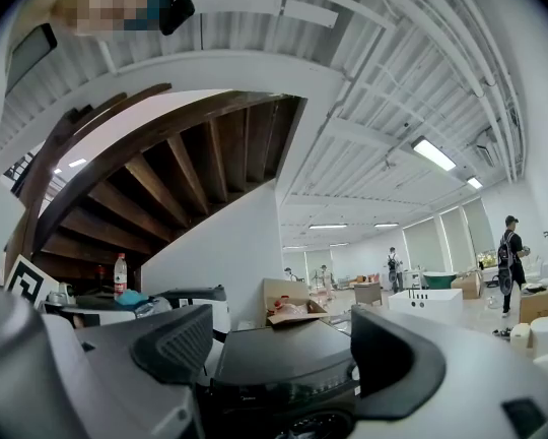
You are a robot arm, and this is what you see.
* **distance between the machine at (x=283, y=365) and pixel (x=298, y=176):** 6.3 ft.
* **the machine at (x=283, y=365) distance from viewpoint:** 1.3 ft.
* **farther of pixel (x=278, y=186) and pixel (x=348, y=107):** Pixel (x=278, y=186).
* **distance camera to pixel (x=298, y=176):** 6.4 ft.
* **depth difference (pixel (x=386, y=236) farther than pixel (x=163, y=299)):** 13.7 ft.
* **deeper of pixel (x=406, y=264) and pixel (x=292, y=150):** Pixel (x=406, y=264).
